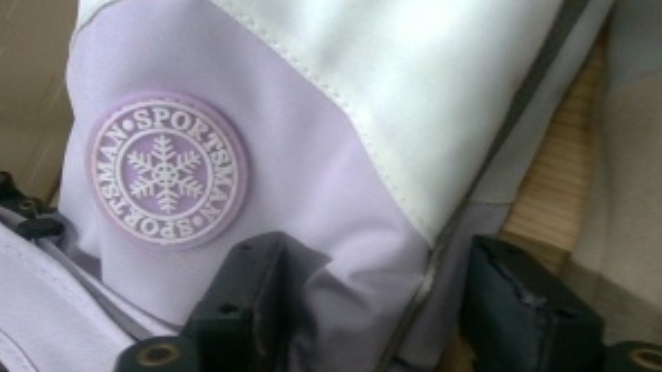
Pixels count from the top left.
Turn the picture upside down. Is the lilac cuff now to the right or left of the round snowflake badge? left
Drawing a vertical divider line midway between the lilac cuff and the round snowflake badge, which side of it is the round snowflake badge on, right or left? left
